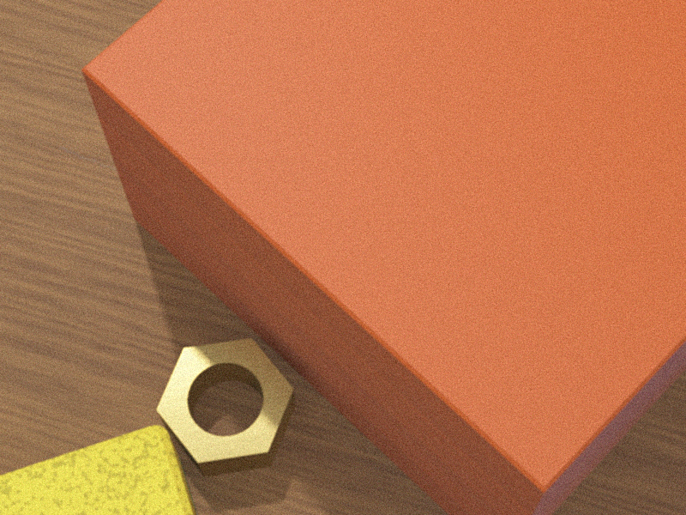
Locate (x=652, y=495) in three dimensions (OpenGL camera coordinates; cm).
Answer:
(8.4, -6.5, -39.7)

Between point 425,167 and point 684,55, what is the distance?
0.224 feet

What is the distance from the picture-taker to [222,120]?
33.8 centimetres

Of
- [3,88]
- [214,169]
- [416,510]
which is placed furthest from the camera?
[3,88]

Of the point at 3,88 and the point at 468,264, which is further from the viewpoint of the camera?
the point at 3,88

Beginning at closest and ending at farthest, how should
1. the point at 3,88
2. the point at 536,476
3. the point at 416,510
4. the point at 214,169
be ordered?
the point at 536,476
the point at 214,169
the point at 416,510
the point at 3,88

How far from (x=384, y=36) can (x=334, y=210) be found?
4.7cm

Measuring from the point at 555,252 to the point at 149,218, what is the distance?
0.133m

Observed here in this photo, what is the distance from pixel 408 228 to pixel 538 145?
3.7cm

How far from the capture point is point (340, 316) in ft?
1.075

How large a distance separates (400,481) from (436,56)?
122mm

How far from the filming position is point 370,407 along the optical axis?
0.372 m

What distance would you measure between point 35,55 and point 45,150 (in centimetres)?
3.3

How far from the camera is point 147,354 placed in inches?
16.25

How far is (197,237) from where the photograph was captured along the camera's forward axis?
1.249 feet

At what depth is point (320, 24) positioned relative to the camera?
34.8cm

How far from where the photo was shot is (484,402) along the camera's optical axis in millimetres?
313

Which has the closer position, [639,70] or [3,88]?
[639,70]

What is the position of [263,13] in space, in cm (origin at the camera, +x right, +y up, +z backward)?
(-1.9, 5.8, -34.9)

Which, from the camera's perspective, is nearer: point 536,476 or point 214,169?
point 536,476

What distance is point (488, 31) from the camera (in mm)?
347

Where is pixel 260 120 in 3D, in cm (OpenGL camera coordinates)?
(-1.9, 3.2, -33.8)

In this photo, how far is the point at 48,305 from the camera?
0.419m
